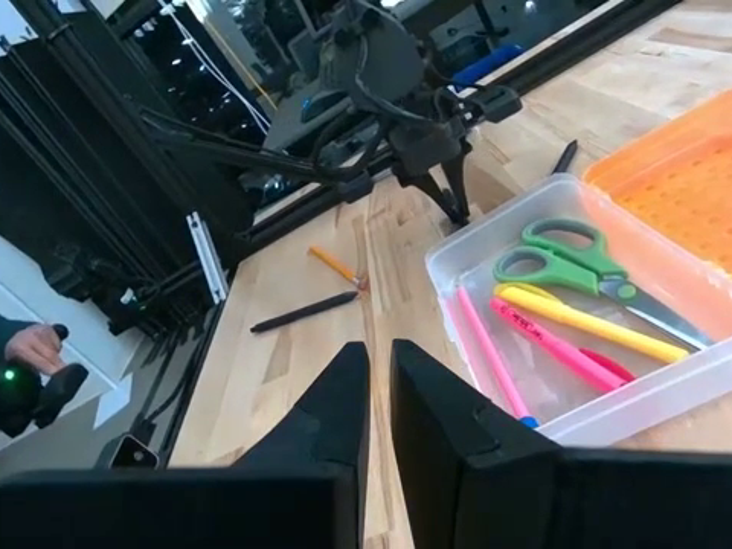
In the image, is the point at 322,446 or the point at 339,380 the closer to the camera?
the point at 322,446

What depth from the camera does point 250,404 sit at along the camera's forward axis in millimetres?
455

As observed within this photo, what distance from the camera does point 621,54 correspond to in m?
0.629

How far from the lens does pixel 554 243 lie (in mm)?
377

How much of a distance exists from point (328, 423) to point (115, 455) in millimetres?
419

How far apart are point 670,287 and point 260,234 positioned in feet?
2.070

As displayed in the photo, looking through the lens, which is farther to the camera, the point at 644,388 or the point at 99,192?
the point at 99,192

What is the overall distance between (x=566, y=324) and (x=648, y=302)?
1.88 inches

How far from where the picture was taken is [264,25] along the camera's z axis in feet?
11.270

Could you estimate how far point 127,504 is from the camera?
3.4 cm

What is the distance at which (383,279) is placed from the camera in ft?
1.667

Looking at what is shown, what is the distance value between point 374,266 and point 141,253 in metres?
2.791

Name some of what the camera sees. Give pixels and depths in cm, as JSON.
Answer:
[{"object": "yellow marker", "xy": [593, 324], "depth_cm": 30.3}]

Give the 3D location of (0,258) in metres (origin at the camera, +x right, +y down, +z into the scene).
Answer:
(-2.158, -0.095, 2.742)

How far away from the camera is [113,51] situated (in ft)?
9.553

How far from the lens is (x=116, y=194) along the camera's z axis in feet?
9.269

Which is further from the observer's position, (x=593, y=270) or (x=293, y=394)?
(x=293, y=394)

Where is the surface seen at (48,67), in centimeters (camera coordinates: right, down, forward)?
(-171.2, -111.3, 251.7)
